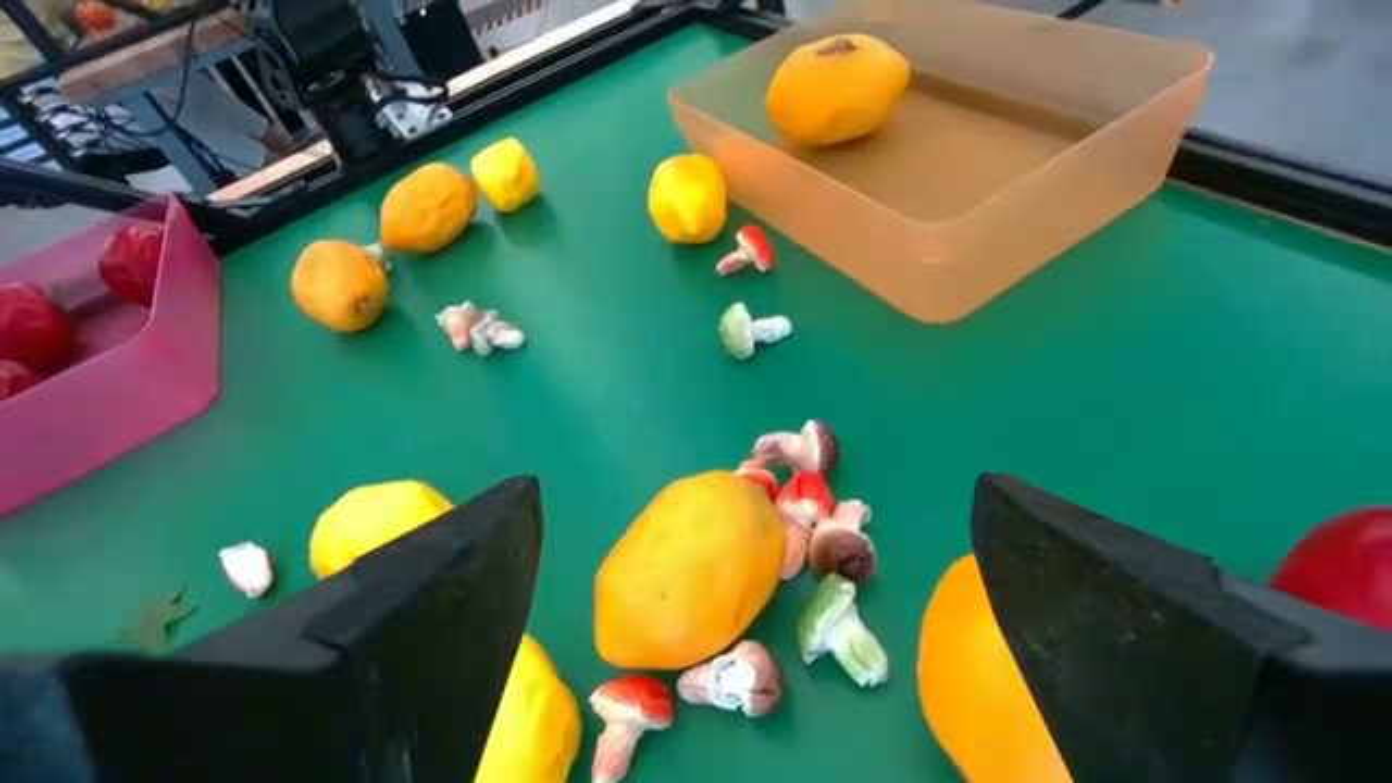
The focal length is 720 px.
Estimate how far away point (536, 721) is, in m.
0.225
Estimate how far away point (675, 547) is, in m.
0.238
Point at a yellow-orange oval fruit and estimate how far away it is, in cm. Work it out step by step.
Location: (692, 564)
Endpoints: (620, 666), (758, 487)
Span in the image = √((758 − 620)² + (666 − 487)²) = 226 px
Physical span ≈ 7.7 cm
Distance from the camera = focal length × physical span / span in the image = 720 × 7.7 / 226 = 24.5 cm
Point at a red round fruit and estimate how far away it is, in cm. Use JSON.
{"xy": [35, 325], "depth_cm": 54.4}
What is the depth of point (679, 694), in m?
0.257
